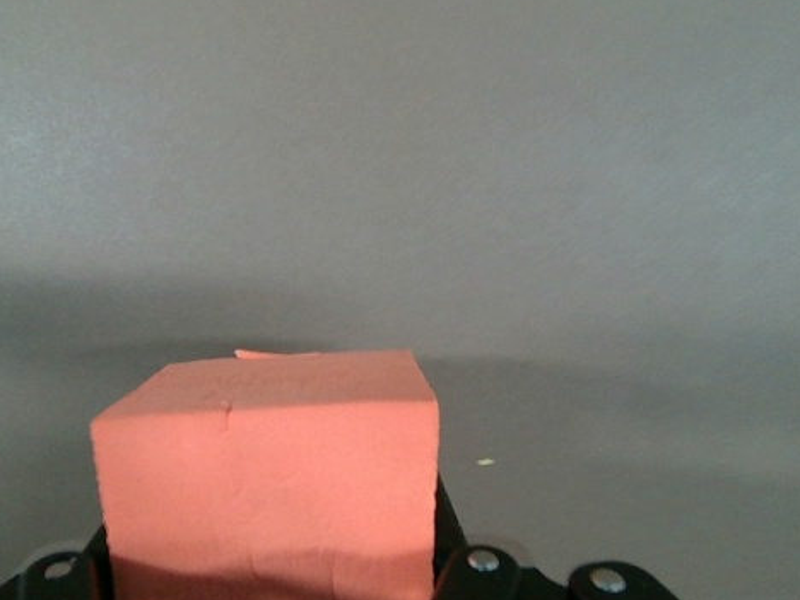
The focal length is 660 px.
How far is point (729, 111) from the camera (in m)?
0.233
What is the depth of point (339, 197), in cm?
24.9
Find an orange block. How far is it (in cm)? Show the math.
Position in the image: (269, 482)
Edges: (103, 506), (433, 506)
Size in the image = 433 − 103 = 330 px
Actual size ≈ 5.9 cm
Depth = focal length × actual size / size in the image = 660 × 5.9 / 330 = 11.8 cm
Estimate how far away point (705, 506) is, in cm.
23.2
